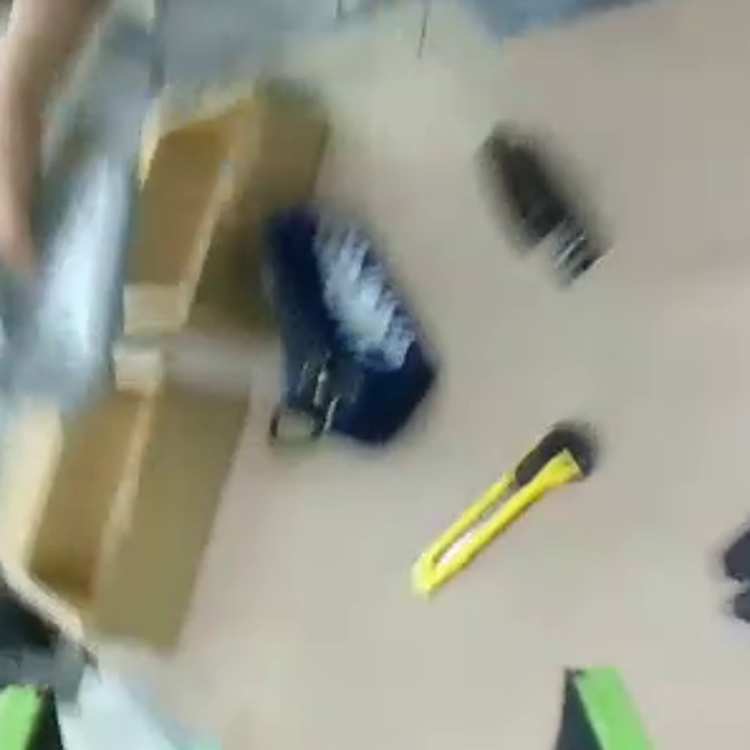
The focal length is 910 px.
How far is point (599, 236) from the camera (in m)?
0.51
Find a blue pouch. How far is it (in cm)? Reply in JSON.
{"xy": [357, 367], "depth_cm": 57.3}
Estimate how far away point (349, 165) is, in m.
0.74
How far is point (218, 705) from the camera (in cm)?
69.5
